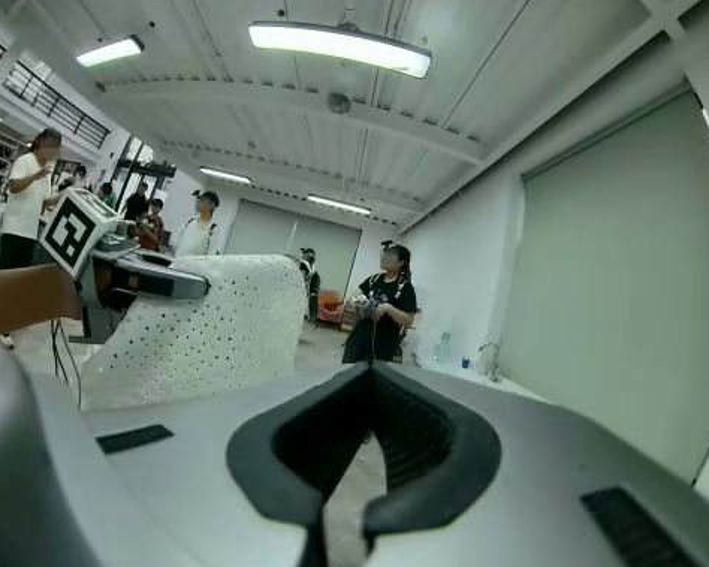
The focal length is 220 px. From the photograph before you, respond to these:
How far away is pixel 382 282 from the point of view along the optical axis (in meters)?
1.801

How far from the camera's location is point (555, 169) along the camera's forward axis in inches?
50.14

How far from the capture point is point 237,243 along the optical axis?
5049 mm

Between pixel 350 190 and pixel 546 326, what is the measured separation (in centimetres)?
350.0

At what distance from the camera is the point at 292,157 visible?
3404 mm

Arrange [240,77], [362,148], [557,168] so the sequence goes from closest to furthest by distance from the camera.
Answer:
1. [557,168]
2. [240,77]
3. [362,148]

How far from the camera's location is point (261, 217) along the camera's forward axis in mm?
5024

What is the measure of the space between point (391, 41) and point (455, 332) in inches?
96.45

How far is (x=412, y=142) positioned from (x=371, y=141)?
0.513 meters

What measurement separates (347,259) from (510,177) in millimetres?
3757

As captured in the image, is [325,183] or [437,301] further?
[325,183]

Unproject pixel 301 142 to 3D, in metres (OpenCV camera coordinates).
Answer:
(-0.807, -1.997, 2.858)

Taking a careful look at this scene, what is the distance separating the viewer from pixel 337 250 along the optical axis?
5.048m

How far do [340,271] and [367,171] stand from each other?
2382 mm

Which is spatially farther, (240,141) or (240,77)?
(240,141)

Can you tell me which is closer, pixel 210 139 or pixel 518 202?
pixel 518 202

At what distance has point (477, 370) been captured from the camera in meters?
1.552

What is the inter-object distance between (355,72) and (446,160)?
1513 mm

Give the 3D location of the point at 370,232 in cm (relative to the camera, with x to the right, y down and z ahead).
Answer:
(34.1, -112.6, 491.6)

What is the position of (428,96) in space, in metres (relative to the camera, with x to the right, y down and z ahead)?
(0.612, -1.590, 1.475)

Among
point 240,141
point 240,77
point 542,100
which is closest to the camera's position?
point 542,100

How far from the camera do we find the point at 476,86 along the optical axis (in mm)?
1197

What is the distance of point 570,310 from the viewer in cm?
106.8
